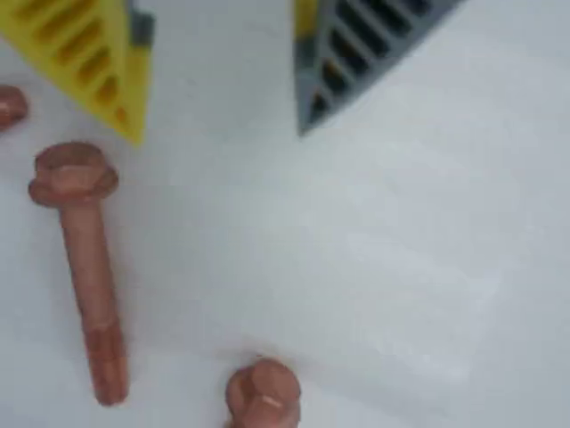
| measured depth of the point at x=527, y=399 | 0.162 m |
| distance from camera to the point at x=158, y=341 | 0.165 m |
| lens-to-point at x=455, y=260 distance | 0.159 m |
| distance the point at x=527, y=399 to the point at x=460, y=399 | 0.028 m |
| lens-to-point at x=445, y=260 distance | 0.159 m |
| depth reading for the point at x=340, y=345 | 0.162 m |
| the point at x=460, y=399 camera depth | 0.161 m |
